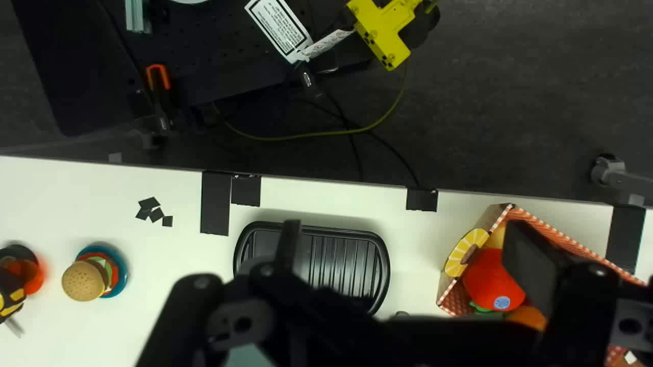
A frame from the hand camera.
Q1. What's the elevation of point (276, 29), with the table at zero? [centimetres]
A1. Its height is 5 centimetres.

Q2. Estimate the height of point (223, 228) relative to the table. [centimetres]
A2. It's 0 centimetres up.

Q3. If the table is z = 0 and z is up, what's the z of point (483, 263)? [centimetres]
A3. Its height is 6 centimetres.

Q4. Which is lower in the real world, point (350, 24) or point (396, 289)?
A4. It's point (396, 289).

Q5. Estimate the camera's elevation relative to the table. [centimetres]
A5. It's 59 centimetres up.

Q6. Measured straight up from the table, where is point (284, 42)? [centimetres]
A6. Its height is 5 centimetres.

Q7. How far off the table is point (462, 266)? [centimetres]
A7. It's 5 centimetres up.

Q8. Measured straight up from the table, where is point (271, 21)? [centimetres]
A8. It's 5 centimetres up.

